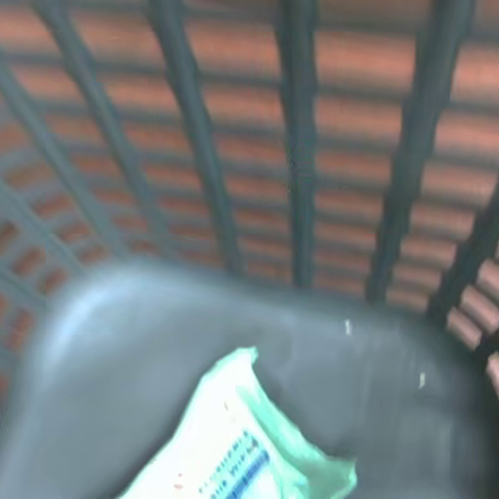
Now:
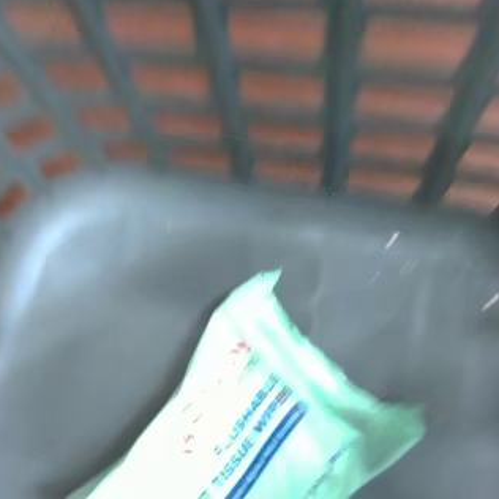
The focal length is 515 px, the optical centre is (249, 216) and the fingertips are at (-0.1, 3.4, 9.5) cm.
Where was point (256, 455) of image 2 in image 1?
[229, 493]
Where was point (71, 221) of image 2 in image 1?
[98, 297]
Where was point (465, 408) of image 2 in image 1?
[396, 464]
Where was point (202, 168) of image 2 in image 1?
[202, 261]
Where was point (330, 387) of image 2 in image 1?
[290, 442]
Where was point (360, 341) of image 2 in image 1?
[317, 406]
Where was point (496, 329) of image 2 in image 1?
[423, 402]
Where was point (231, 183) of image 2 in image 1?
[224, 275]
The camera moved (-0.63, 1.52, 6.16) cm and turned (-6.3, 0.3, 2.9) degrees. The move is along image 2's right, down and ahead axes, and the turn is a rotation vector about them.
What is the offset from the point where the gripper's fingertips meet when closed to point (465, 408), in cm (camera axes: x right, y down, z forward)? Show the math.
In image 1: (396, 464)
Lens distortion: small
Without the rotation = (396, 464) rotated by (6.3, -0.3, -2.9) degrees = (397, 390)
Parallax in x = 397 - 465 = -68 px
Pixels from centre = 397 - 249 = 148 px
Depth = (focal length * move right - pixels from centre * move ahead) / parallax = (515 * (-0.63) - 148 * 6.16) / (-68) = (-324.45 - 911.68) / (-68) = -1236.13 / (-68) = 18.2 cm
Right of the camera = (x - centre x) * depth / focal length = (465 - 249) * 18.2 / 515 = 7.6 cm
Down from the camera = (y - centre y) * depth / focal length = (408 - 216) * 18.2 / 515 = 6.8 cm
Offset = (right, down, depth) - fingertips = (7.6, 6.8, 18.2) - (-0.1, 3.4, 9.5) = (7.7, 3.4, 8.7) cm
Between the fingers? no
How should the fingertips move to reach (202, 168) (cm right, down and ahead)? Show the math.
In image 1: (202, 261)
Lens distortion: small
Without the rotation = (202, 261) rotated by (6.3, -0.3, -2.9) degrees = (200, 207)
Parallax in y = 207 - 168 = 39 px
Pixels from centre = 207 - 216 = -9 px
Depth = (focal length * move down - pixels from centre * move ahead) / parallax = (515 * 1.52 - (-9) * 6.16) / 39 = (782.8 - (-55.44)) / 39 = 838.24 / 39 = 21.5 cm
Right of the camera = (x - centre x) * depth / focal length = (202 - 249) * 21.5 / 515 = -2.0 cm
Down from the camera = (y - centre y) * depth / focal length = (168 - 216) * 21.5 / 515 = -2.0 cm
Offset = (right, down, depth) - fingertips = (-2.0, -2.0, 21.5) - (-0.1, 3.4, 9.5) = (-1.9, -5.4, 12.0) cm
Between the fingers? no
